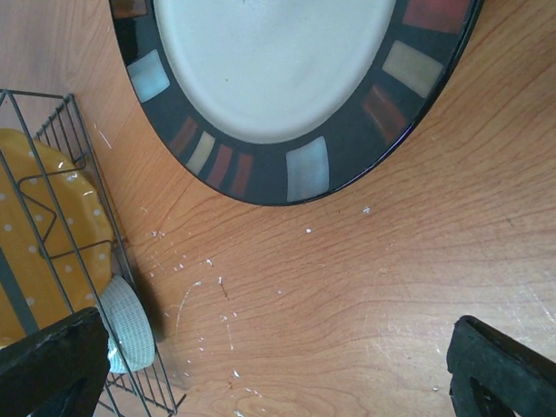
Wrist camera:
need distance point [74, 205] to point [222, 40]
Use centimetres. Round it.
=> ~27cm
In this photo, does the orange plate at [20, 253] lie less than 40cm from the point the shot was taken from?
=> Yes
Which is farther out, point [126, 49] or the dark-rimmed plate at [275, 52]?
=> It would be point [126, 49].
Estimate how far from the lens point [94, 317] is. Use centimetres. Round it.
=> Roughly 9cm from the viewpoint.
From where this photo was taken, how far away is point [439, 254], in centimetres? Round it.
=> About 17cm from the camera.
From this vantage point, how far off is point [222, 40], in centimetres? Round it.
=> It's roughly 20cm from the lens.
